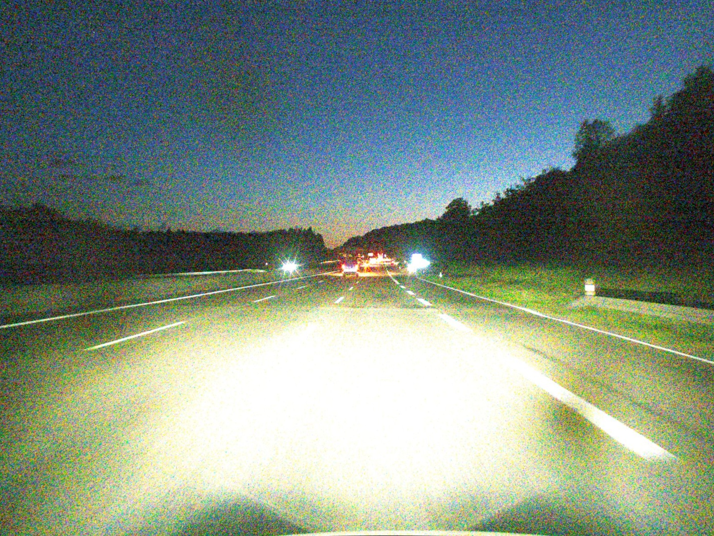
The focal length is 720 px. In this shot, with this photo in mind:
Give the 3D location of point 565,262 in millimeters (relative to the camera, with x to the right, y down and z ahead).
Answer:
(12738, -288, 43566)

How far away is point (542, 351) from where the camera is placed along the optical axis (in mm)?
13464

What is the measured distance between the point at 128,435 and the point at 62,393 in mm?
2615

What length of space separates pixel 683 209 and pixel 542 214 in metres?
27.6

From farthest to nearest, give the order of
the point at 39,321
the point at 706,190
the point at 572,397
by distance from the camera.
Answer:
the point at 706,190 > the point at 39,321 > the point at 572,397

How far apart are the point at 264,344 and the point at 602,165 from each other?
42.7 metres

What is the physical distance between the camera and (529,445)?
253 inches

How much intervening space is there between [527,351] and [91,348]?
8.31 meters

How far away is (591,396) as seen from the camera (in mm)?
8876

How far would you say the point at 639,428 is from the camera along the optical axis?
280 inches

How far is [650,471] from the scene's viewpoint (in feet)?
18.3

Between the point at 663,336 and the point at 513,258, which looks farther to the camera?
the point at 513,258

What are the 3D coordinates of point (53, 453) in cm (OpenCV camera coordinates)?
(-257, 150, 621)

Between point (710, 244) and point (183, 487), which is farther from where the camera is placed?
point (710, 244)

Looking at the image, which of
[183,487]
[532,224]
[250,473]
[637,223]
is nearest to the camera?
[183,487]

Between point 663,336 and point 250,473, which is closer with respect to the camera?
point 250,473

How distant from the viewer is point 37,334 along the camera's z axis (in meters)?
16.5

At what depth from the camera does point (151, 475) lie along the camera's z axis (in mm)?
5511

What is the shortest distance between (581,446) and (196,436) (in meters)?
3.55

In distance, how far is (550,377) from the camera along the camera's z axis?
10.4 metres

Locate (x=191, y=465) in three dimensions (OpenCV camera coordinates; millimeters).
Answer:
(-1323, 1506, 5838)

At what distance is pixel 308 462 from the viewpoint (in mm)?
5922

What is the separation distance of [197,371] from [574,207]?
37474mm
